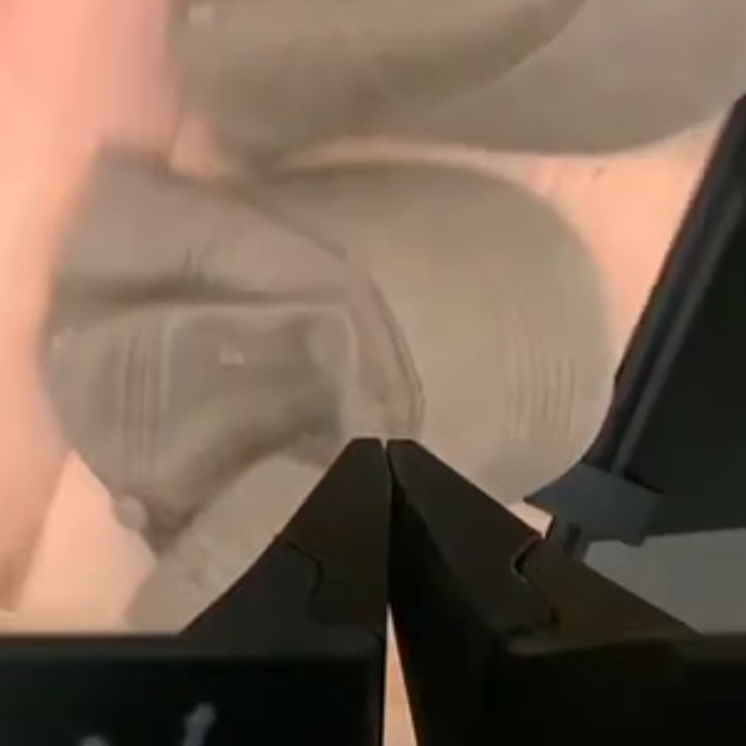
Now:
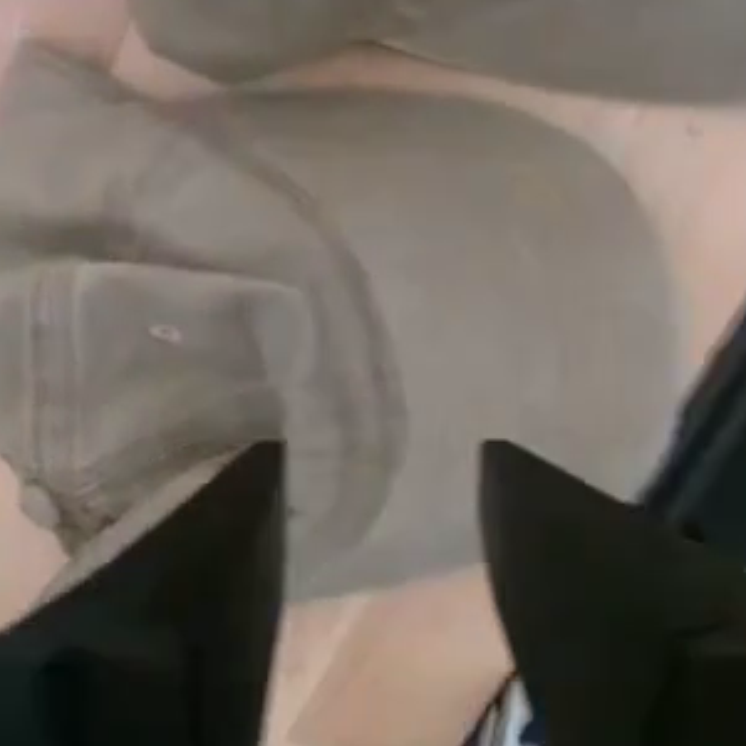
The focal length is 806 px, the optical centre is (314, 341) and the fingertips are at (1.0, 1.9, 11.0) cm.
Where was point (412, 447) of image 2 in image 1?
[428, 414]
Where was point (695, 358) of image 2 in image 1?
[621, 333]
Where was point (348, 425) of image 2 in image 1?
[386, 401]
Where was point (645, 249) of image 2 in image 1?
[577, 256]
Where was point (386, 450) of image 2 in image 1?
[414, 417]
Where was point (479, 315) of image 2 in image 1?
[467, 313]
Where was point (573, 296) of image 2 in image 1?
[531, 293]
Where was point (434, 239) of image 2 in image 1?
[430, 262]
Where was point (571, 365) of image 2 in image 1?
[534, 343]
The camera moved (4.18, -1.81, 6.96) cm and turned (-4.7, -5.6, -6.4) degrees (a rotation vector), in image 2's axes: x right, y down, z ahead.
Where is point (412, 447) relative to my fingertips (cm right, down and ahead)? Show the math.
In image 1: (428, 414)
Lens distortion: small
With the camera's turn undone = (428, 414) rotated by (4.7, 5.6, 6.4) degrees = (504, 365)
Parallax in x = 504 - 412 = 92 px
Pixels from centre = 504 - 314 = 190 px
Depth = (focal length × move right - pixels from centre × move ahead) / parallax = (806 × 4.18 - 190 × 6.96) / 92 = (3369.08 - 1322.4) / 92 = 2046.68 / 92 = 22.2 cm
Right of the camera = (x - centre x) × depth / focal length = (412 - 314) × 22.2 / 806 = 2.7 cm
Down from the camera = (y - centre y) × depth / focal length = (447 - 341) × 22.2 / 806 = 2.9 cm
From the fingertips = (right, down, depth) - fingertips = (2.7, 2.9, 22.2) - (1.0, 1.9, 11.0) = (1.7, 1.0, 11.2) cm
If I closed now, would that point be between the fingertips? no
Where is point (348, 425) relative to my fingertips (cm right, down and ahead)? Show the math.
In image 1: (386, 401)
Lens distortion: small
With the camera's turn undone = (386, 401) rotated by (4.7, 5.6, 6.4) degrees = (462, 347)
Parallax in x = 462 - 348 = 114 px
Pixels from centre = 462 - 314 = 148 px
Depth = (focal length × move right - pixels from centre × move ahead) / parallax = (806 × 4.18 - 148 × 6.96) / 114 = (3369.08 - 1030.08) / 114 = 2339 / 114 = 20.5 cm
Right of the camera = (x - centre x) × depth / focal length = (348 - 314) × 20.5 / 806 = 0.9 cm
Down from the camera = (y - centre y) × depth / focal length = (425 - 341) × 20.5 / 806 = 2.1 cm
From the fingertips = (right, down, depth) - fingertips = (0.9, 2.1, 20.5) - (1.0, 1.9, 11.0) = (-0.1, 0.2, 9.5) cm
If I closed now, would that point be between the fingertips? no
